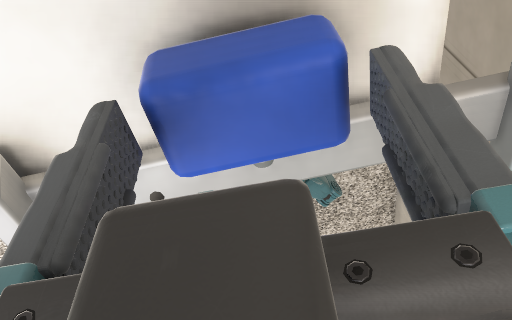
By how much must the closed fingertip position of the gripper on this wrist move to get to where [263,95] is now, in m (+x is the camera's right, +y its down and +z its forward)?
(0.006, -0.002, -0.009)

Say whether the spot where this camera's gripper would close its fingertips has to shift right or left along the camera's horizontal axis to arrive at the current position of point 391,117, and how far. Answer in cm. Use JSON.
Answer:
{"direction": "right", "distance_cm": 4.6}

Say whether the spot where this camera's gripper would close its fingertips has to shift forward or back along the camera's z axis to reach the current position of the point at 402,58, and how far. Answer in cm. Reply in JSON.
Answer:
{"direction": "back", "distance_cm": 2.4}

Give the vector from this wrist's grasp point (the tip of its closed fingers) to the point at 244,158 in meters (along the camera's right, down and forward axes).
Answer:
(-0.001, 0.021, 0.010)

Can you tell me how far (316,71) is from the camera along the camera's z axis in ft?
0.47

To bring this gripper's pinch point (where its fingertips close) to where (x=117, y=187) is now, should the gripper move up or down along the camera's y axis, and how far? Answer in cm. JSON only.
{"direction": "down", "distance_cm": 3.1}

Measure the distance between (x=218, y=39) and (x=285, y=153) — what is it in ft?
0.17

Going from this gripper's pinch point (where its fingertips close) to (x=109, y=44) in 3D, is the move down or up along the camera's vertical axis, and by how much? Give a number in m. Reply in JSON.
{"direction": "up", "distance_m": 0.031}

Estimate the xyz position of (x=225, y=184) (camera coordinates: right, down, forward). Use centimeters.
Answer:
(-1.8, 1.4, 23.1)

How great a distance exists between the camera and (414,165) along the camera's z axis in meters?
0.11

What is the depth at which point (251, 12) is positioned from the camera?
0.593ft

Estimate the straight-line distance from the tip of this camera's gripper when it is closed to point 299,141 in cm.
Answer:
2.7

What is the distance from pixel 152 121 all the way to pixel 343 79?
0.07m

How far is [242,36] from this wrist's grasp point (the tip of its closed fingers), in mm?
27

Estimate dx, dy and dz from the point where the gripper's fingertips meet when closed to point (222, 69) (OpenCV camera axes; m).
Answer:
(-0.008, -0.011, -0.013)

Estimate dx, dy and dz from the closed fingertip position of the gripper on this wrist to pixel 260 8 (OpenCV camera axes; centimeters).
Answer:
(0.6, -4.7, 2.3)

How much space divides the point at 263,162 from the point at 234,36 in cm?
5.6

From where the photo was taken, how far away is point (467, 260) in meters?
0.07

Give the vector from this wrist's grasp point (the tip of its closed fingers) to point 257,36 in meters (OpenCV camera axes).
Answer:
(0.004, -0.026, -0.002)

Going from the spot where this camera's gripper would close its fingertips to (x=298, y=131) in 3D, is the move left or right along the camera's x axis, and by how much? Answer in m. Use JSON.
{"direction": "right", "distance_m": 0.021}
